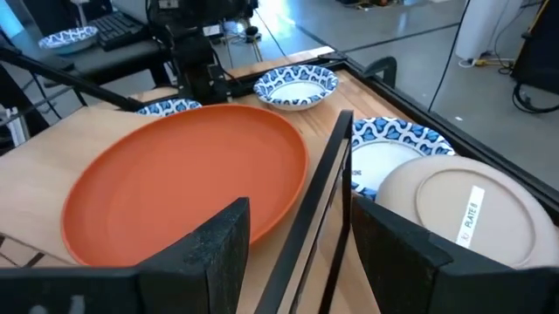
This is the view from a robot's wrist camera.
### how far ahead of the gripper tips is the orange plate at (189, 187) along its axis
Ignoring sideways offset, the orange plate at (189, 187) is ahead of the fingertips along the gripper's pointing direction by 12.9 centimetres.

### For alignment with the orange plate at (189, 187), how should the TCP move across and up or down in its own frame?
To line the gripper up with the orange plate at (189, 187) in its own frame, it should move 8.9 centimetres left and 5.6 centimetres down.

